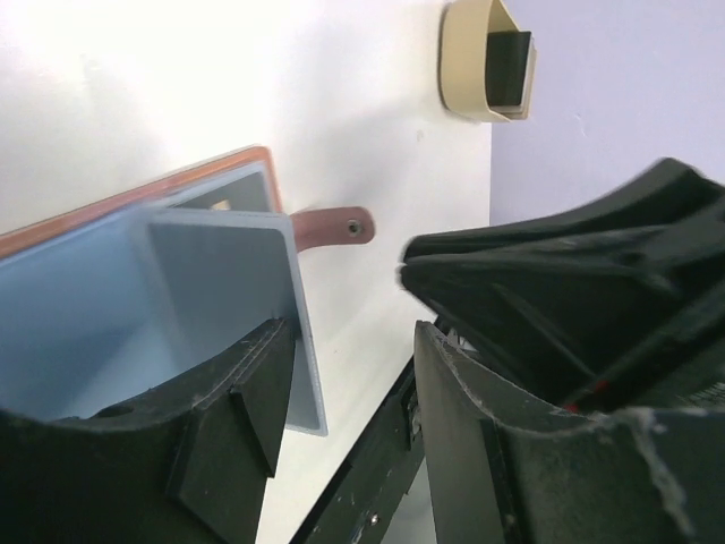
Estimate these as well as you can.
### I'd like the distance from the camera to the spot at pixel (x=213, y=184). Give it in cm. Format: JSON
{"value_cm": 18.0}

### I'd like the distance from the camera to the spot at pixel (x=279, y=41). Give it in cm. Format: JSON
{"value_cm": 21.2}

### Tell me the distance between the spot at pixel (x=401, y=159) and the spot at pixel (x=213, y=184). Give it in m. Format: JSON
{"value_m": 0.208}

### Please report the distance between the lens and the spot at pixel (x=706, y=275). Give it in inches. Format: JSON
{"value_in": 5.7}

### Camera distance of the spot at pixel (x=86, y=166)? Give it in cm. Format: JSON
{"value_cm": 13.9}

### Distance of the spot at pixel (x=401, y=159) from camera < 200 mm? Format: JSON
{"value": false}

